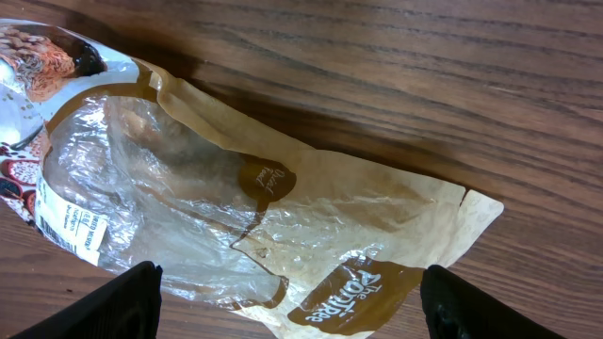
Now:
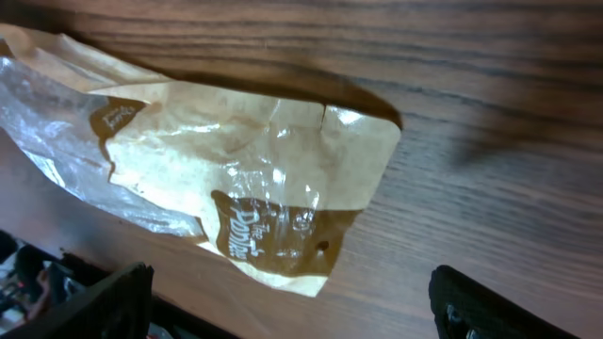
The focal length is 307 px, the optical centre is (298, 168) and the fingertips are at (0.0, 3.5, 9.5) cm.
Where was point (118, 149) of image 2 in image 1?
[281, 213]
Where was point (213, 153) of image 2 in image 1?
[383, 223]
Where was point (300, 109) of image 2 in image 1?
[454, 190]
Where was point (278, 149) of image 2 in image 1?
[435, 220]
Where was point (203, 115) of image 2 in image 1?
[374, 187]
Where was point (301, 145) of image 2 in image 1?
[448, 217]
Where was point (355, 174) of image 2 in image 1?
[461, 240]
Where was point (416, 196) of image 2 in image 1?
[490, 256]
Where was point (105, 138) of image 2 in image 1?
[267, 202]
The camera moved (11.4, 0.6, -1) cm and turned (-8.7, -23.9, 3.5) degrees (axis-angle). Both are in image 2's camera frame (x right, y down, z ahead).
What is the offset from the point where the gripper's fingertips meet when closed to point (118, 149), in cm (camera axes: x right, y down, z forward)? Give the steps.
In image 1: (281, 213)
Lens distortion: small
With the camera's turn undone = (281, 213) rotated by (8.7, 23.9, -3.5) degrees = (415, 164)
Shift in x = 415 - 118 = 297 px
Pixels from centre = 415 - 298 = 117 px
Depth = (focal length * move right - pixels from centre * move ahead) / shift = (307 * 11.4 - 117 * (-1)) / 297 = (3499.8 - (-117)) / 297 = 3616.8 / 297 = 12.2 cm
Right of the camera = (x - centre x) * depth / focal length = (118 - 298) * 12.2 / 307 = -7.2 cm
Down from the camera = (y - centre y) * depth / focal length = (149 - 168) * 12.2 / 307 = -0.8 cm
Offset = (right, down, depth) - fingertips = (-7.2, -0.8, 12.2) - (0.0, 3.5, 9.5) = (-7.2, -4.3, 2.7) cm
Between the fingers? no
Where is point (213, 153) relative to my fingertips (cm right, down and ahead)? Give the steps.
In image 1: (383, 223)
Lens distortion: small
With the camera's turn undone = (383, 223) rotated by (8.7, 23.9, -3.5) degrees = (550, 172)
Shift in x = 550 - 213 = 337 px
Pixels from centre = 550 - 298 = 252 px
Depth = (focal length * move right - pixels from centre * move ahead) / shift = (307 * 11.4 - 252 * (-1)) / 337 = (3499.8 - (-252)) / 337 = 3751.8 / 337 = 11.1 cm
Right of the camera = (x - centre x) * depth / focal length = (213 - 298) * 11.1 / 307 = -3.1 cm
Down from the camera = (y - centre y) * depth / focal length = (153 - 168) * 11.1 / 307 = -0.5 cm
Offset = (right, down, depth) - fingertips = (-3.1, -0.5, 11.1) - (0.0, 3.5, 9.5) = (-3.1, -4.0, 1.6) cm
Between the fingers? no
